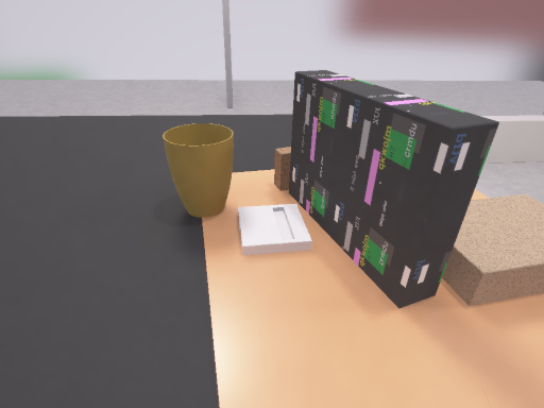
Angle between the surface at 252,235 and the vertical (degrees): 90
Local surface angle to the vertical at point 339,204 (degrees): 0
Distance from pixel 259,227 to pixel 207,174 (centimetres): 8
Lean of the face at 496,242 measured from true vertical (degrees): 90
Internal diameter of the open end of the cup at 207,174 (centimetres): 8
